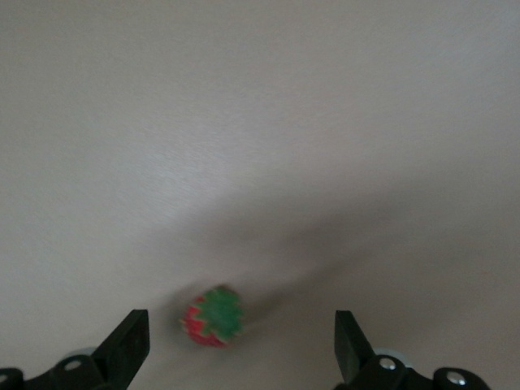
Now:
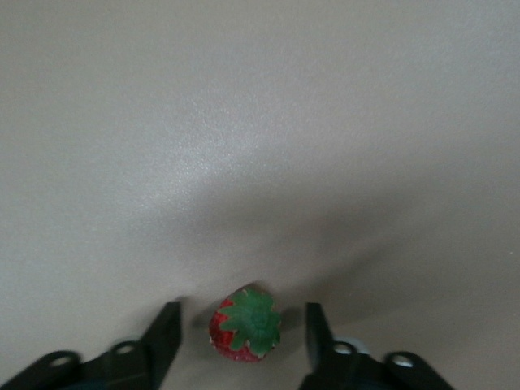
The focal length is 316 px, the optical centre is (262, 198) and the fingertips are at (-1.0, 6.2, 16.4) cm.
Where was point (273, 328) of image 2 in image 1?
[235, 320]
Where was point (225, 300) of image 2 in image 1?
[199, 297]
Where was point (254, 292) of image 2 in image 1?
[223, 292]
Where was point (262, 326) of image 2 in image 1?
[227, 318]
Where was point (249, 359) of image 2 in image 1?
[217, 344]
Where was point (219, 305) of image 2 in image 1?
[194, 300]
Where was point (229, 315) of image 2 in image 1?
[200, 308]
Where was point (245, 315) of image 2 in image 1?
[214, 309]
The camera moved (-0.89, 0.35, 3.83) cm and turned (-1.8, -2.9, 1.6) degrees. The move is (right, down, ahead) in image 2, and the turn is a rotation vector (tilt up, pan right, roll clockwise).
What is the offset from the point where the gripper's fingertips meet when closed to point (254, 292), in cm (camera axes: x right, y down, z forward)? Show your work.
In image 1: (223, 292)
Lens distortion: small, but there's too little parallax to triangulate reliably
Estimated depth ≈ 15.3 cm
Right of the camera = (x − centre x) × depth / focal length = (254 − 262) × 15.3 / 316 = -0.4 cm
Down from the camera = (y − centre y) × depth / focal length = (292 − 198) × 15.3 / 316 = 4.6 cm
Offset = (right, down, depth) − fingertips = (-0.4, 4.6, 15.3) − (-1.0, 6.2, 16.4) = (0.6, -1.6, -1.1) cm
Between the fingers? maybe
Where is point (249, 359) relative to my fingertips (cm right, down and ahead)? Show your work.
In image 1: (217, 344)
Lens distortion: small
Corrected for the turn = (217, 344) rotated by (1.8, 2.9, -1.6) degrees = (238, 332)
Shift in y = 332 − 359 = -27 px
Pixels from centre = 332 − 198 = 134 px
Depth = (focal length × move down − pixels from centre × move ahead) / shift = (316 × 0.35 − 134 × 3.83) / (-27) = (110.6 − 513.22) / (-27) = -402.62 / (-27) = 14.9 cm
Right of the camera = (x − centre x) × depth / focal length = (249 − 262) × 14.9 / 316 = -0.6 cm
Down from the camera = (y − centre y) × depth / focal length = (359 − 198) × 14.9 / 316 = 7.6 cm
Offset = (right, down, depth) − fingertips = (-0.6, 7.6, 14.9) − (-1.0, 6.2, 16.4) = (0.4, 1.4, -1.5) cm
Between the fingers? maybe
